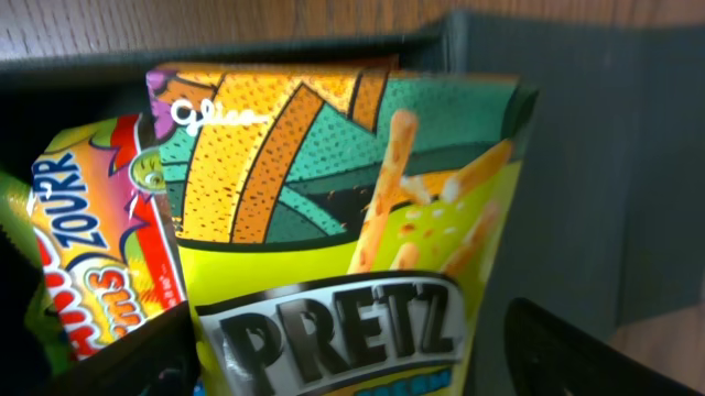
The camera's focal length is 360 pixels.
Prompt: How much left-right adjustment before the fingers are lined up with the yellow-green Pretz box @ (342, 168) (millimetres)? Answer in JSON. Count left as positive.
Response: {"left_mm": 1}

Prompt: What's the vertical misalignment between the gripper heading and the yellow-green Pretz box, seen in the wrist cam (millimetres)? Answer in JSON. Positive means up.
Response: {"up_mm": 47}

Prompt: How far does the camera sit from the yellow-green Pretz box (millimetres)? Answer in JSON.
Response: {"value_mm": 69}

